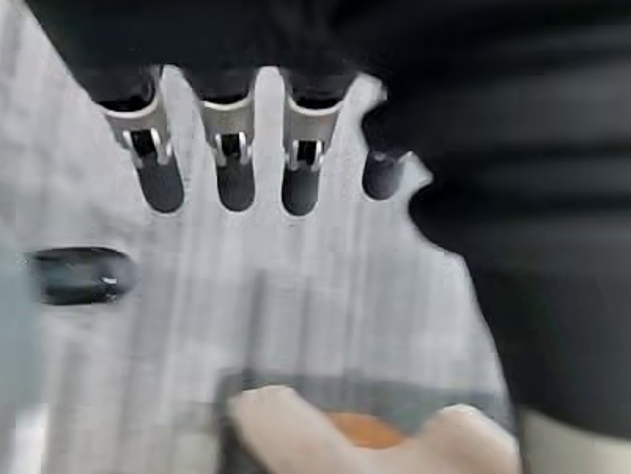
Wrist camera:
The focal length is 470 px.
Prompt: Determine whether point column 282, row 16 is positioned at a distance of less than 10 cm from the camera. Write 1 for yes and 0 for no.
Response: 1

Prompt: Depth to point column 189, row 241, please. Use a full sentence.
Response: In camera coordinates, point column 189, row 241 has a depth of 0.601 m.

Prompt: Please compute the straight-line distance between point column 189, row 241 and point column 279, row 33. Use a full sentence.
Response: Point column 189, row 241 and point column 279, row 33 sit about 0.546 m from each other.

